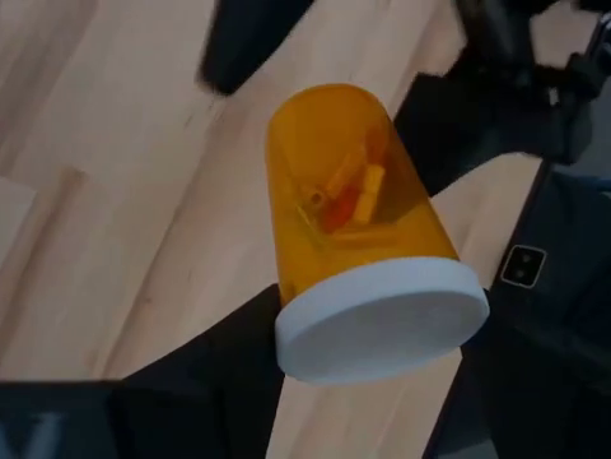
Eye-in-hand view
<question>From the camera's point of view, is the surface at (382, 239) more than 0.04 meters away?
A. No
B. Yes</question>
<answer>B</answer>
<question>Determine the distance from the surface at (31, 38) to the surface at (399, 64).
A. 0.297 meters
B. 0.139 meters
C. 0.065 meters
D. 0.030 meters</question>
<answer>A</answer>
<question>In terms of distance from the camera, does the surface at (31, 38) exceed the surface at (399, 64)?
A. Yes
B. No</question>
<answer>B</answer>
